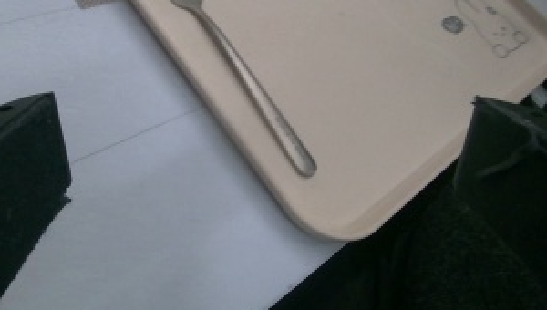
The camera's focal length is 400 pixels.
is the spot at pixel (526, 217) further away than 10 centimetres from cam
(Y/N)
N

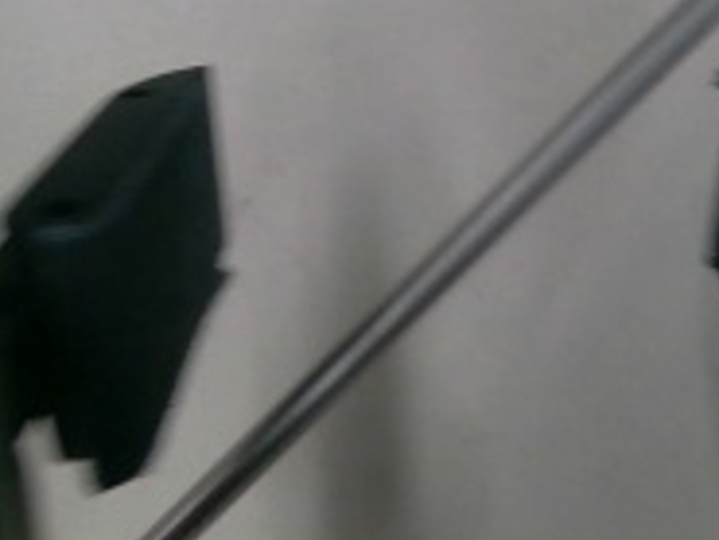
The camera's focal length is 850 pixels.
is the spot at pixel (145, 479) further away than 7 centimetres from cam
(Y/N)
Y

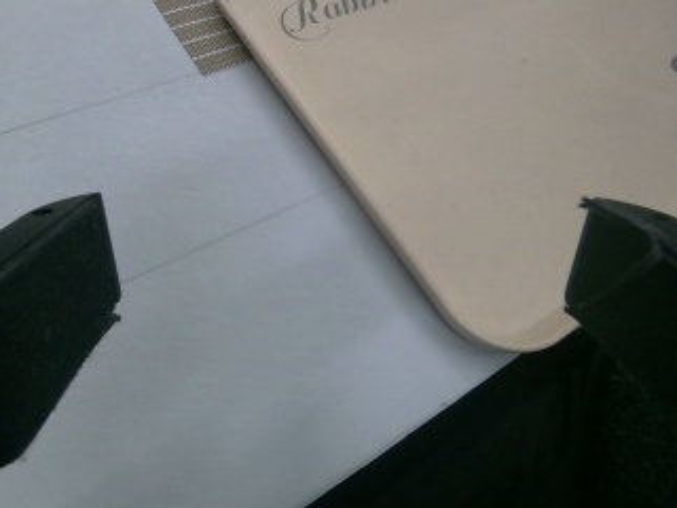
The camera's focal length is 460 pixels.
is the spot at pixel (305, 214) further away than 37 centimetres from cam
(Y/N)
N

